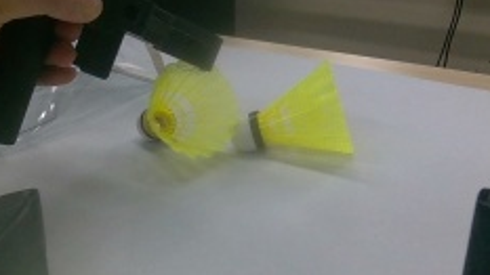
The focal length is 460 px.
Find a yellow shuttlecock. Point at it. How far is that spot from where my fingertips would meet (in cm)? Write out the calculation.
Where the fingertips would meet: pixel (249, 210), depth ≈ 11.2 cm
Yellow shuttlecock: pixel (190, 116), depth ≈ 30.1 cm
Ahead = object depth - fingertip depth = 30.1 - 11.2 = 18.9 cm
Right of the fingertips ≈ -2.4 cm
Down from the fingertips ≈ -4.8 cm
Distance = √(ahead² + right² + down²) = √(18.9² + (-2.4)² + (-4.8)²) = 19.6 cm
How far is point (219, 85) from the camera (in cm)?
29.6
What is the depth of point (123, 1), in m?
0.233
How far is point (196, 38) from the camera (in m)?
0.267
